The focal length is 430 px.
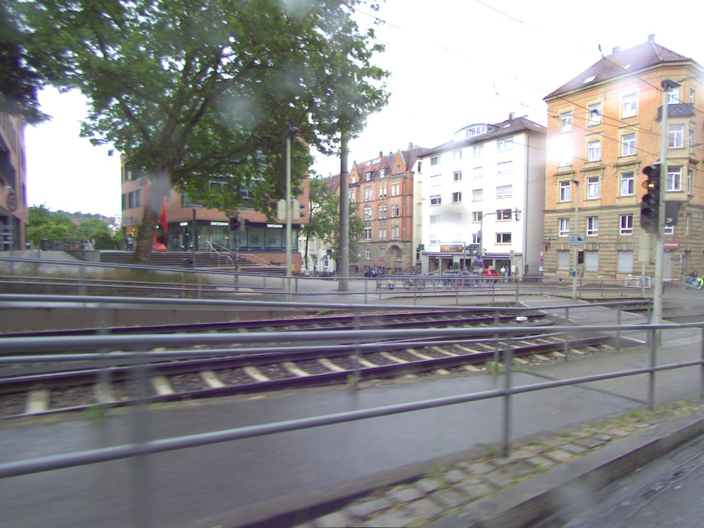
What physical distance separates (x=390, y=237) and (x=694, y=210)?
130 feet

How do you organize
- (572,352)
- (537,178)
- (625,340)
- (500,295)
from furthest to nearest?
1. (537,178)
2. (500,295)
3. (625,340)
4. (572,352)

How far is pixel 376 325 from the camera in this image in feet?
33.9

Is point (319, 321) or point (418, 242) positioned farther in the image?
point (418, 242)

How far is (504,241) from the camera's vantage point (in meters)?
52.4

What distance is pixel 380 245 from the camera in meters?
74.0

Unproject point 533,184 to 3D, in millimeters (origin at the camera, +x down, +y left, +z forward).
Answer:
(-9230, -22019, 51788)

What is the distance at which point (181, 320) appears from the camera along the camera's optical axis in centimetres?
944

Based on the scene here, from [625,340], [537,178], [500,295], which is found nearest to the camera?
[625,340]

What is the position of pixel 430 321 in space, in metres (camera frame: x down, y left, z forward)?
(1.47, -2.09, 11.38)

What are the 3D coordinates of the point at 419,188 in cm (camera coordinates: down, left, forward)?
(-1148, -1072, 6873)

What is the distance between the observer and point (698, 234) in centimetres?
4131

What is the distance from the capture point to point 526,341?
9.72 metres

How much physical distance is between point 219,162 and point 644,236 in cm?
1925

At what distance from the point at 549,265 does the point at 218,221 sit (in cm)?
3556

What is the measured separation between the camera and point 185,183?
2428 cm

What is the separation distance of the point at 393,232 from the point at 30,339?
6317 centimetres

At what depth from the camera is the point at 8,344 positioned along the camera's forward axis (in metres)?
7.58

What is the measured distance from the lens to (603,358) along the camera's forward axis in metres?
7.03

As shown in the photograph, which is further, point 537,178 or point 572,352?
point 537,178

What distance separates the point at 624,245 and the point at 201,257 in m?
38.3

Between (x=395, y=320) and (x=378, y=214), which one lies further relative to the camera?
(x=378, y=214)

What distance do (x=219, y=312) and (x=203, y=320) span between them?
48.6 inches
